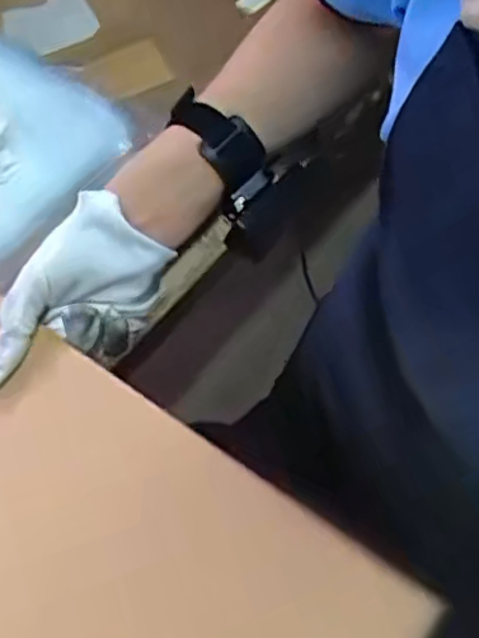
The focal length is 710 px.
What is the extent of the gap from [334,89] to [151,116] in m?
0.333

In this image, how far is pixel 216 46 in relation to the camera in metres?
0.810

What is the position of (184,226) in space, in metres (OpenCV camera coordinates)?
(-0.034, -0.059, 0.448)

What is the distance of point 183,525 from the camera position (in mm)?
605

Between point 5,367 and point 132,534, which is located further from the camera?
point 132,534

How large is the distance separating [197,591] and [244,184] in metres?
0.347

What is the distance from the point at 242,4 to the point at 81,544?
594mm

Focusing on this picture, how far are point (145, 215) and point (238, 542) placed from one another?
0.316 m

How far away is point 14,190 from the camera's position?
0.691m

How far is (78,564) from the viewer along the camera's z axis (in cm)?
58.1

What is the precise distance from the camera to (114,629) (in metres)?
0.588

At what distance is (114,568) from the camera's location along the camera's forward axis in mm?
590

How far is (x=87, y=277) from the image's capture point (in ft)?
1.400

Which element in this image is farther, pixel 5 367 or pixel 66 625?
pixel 66 625

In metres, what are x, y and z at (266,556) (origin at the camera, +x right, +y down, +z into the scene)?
(0.023, 0.200, 0.621)

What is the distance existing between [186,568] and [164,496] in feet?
0.210

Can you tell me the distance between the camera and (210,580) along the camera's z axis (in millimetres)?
610

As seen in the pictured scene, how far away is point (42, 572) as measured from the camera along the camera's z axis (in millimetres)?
571

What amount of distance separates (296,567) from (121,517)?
6.19 inches

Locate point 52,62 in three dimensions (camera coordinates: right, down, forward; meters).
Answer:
(-0.211, -0.290, 0.792)
